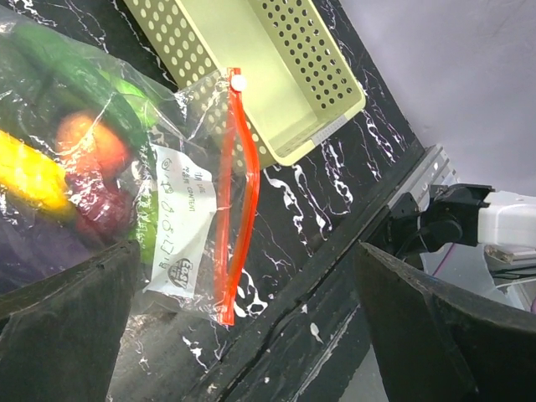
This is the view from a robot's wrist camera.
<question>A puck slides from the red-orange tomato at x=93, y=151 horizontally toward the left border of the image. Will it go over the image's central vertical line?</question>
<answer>No.</answer>
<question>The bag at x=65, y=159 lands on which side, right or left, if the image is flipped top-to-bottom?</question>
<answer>Left.</answer>
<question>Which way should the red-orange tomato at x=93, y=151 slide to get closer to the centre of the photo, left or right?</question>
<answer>Right.</answer>
